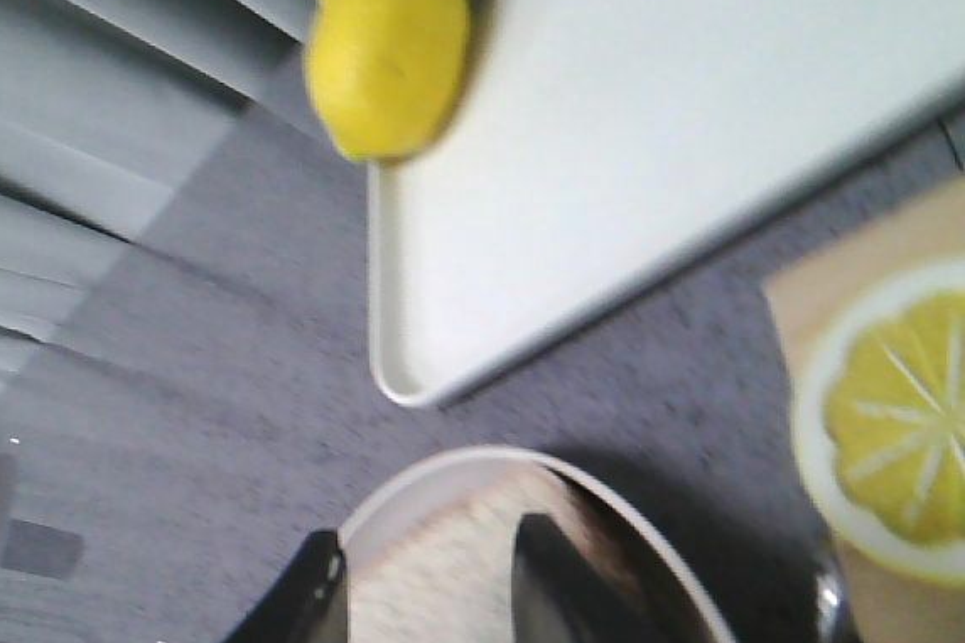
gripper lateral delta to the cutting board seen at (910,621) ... right: 3.4 inches
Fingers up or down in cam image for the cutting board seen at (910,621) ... down
